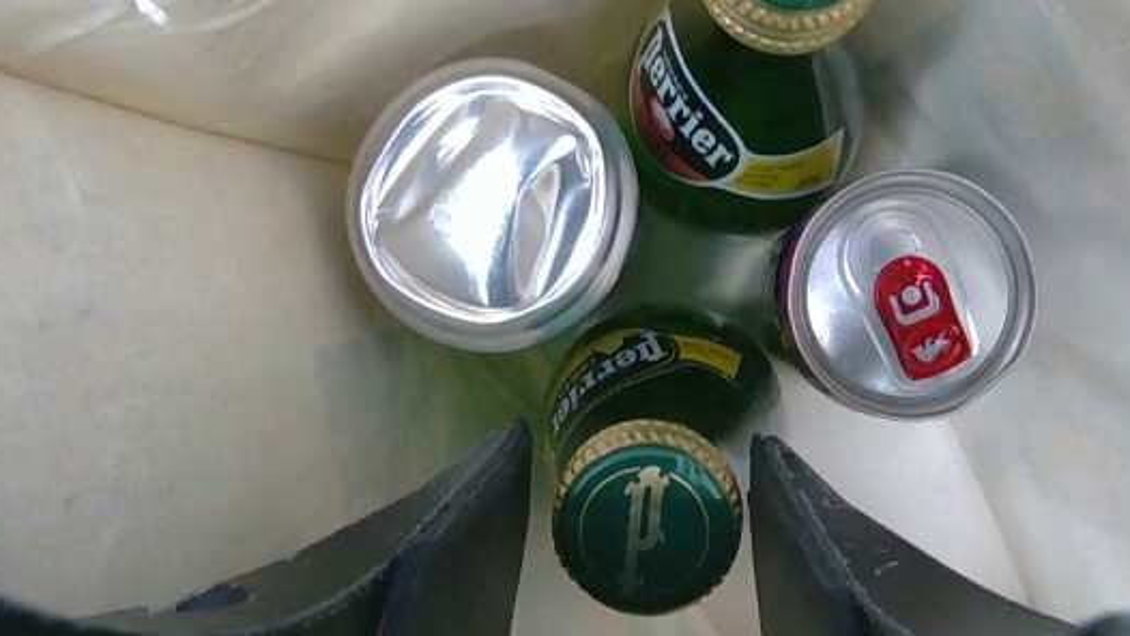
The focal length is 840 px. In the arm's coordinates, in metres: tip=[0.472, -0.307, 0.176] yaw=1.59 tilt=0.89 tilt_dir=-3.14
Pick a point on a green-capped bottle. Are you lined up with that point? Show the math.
Green-capped bottle: pixel (744, 108)
Going straight down, the gripper lands at: (638, 449)
Gap right in the picture ≈ 0.019 m
Gap up in the picture ≈ 0.066 m
Picture right, in the arm's axes = (cos(yaw), sin(yaw)) = (cos(1.59), sin(1.59)) = (-0.019, 1.000)
Picture up, in the arm's axes = (-sin(yaw), cos(yaw)) = (-1.000, -0.019)
Move = gap right × picture right + gap up × picture up = 0.019 × (-0.019, 1.000) + 0.066 × (-1.000, -0.019) = (-0.066, 0.018) m
Target = tip + move = (0.472, -0.307) + (-0.066, 0.018) = (0.406, -0.289) m
Length of the move = √((-0.066)² + 0.018²) = 0.068 m
Lined up (within 0.02 m)? 0.068 ≥ 0.02, so no
